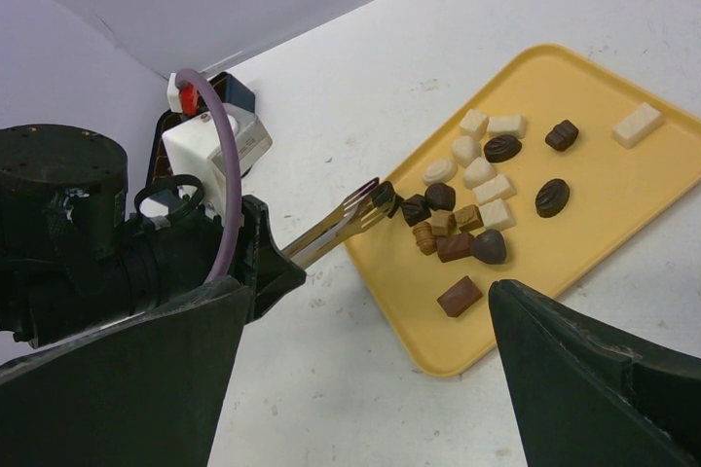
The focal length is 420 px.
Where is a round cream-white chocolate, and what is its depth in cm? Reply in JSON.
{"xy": [442, 169], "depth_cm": 43.9}
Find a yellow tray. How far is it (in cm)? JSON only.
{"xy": [551, 87], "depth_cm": 42.1}
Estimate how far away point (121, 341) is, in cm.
8.5
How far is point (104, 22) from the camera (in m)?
0.795
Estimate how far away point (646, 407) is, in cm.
6.6
